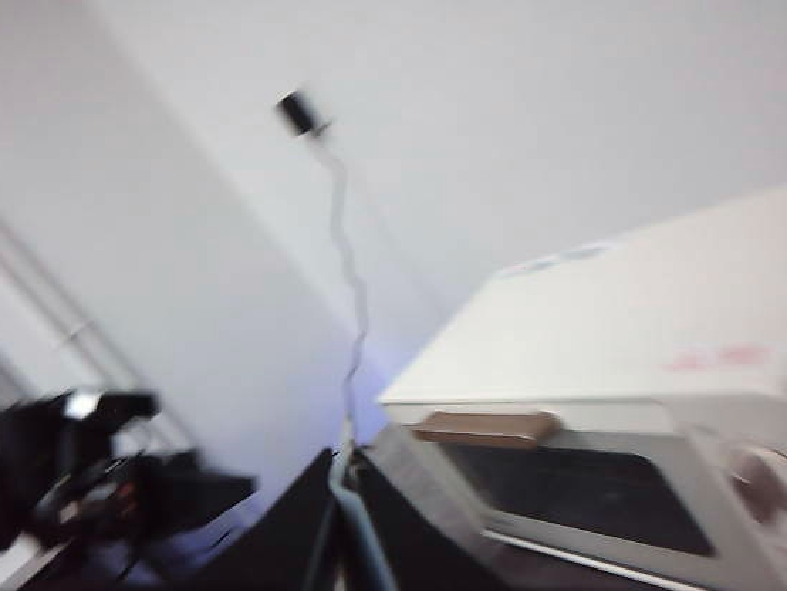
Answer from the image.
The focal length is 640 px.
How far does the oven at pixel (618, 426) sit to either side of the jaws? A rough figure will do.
0.15 m to the right.
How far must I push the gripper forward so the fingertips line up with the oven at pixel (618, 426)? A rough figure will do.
0.20 m.
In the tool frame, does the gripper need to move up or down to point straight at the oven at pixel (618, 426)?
Down.
